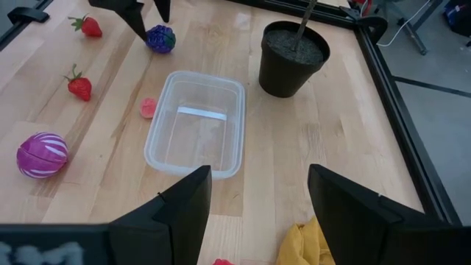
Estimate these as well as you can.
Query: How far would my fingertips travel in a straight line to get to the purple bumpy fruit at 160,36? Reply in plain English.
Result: Measured at the fingertips, my distance to the purple bumpy fruit at 160,36 is 0.405 metres.
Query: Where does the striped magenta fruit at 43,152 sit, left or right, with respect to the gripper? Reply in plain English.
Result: With the gripper as reference, the striped magenta fruit at 43,152 sits to the left.
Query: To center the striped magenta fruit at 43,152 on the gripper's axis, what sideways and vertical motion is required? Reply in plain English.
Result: To line the gripper up with the striped magenta fruit at 43,152 in its own frame, it should move 0.233 metres to the left and 0.059 metres down.
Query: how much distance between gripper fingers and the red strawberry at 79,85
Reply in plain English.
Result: The separation between the fingertips and the red strawberry at 79,85 measures 0.358 metres.
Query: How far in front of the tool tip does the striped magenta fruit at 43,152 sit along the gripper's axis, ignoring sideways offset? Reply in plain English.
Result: For the fingertips to be even with the striped magenta fruit at 43,152, the arm must advance 0.149 metres.
